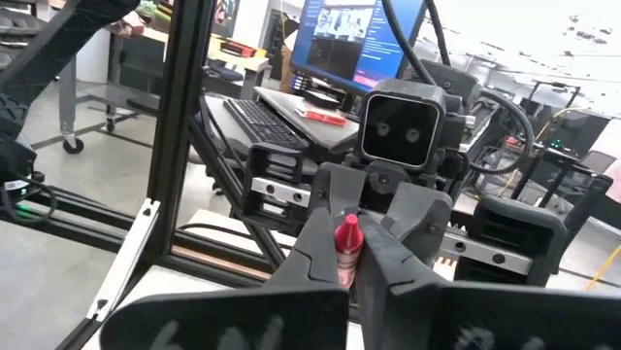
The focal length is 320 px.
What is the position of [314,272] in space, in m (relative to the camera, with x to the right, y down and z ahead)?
(0.001, 0.020, 0.066)

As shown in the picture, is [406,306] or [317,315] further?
[406,306]

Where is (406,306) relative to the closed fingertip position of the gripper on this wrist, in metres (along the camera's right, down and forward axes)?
(0.007, 0.006, -0.051)

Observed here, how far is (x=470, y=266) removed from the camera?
0.212 m

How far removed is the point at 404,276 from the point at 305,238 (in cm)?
2.8

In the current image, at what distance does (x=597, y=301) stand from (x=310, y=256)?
0.166 feet

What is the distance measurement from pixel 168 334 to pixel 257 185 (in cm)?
20.6

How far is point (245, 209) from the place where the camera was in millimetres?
247

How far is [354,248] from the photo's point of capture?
3.51 inches

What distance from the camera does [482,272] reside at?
208 millimetres

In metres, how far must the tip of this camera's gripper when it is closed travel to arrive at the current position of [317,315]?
0.072

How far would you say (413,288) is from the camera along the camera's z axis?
0.198ft

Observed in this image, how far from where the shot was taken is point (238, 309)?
0.119 ft

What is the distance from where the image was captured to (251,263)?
0.510 meters

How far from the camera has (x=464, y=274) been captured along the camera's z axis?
214 millimetres

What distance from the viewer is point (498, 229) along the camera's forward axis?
0.695 feet

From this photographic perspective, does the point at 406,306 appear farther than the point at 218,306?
Yes

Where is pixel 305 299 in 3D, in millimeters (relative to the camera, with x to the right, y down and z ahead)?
(-1, 15, 37)

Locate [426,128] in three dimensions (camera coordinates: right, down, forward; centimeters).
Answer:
(7.4, -3.1, 20.4)

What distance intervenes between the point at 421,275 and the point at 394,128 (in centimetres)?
15.6

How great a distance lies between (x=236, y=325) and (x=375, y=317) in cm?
4.9
